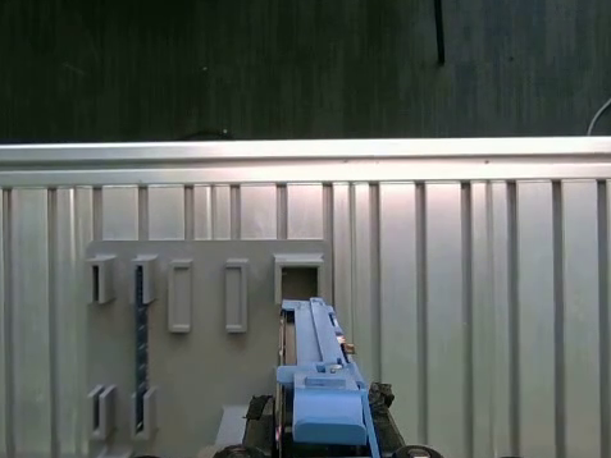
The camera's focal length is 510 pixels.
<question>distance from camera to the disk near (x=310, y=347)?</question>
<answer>19.1cm</answer>
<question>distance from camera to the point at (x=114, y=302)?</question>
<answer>42.5cm</answer>
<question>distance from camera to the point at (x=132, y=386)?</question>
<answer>42.8cm</answer>
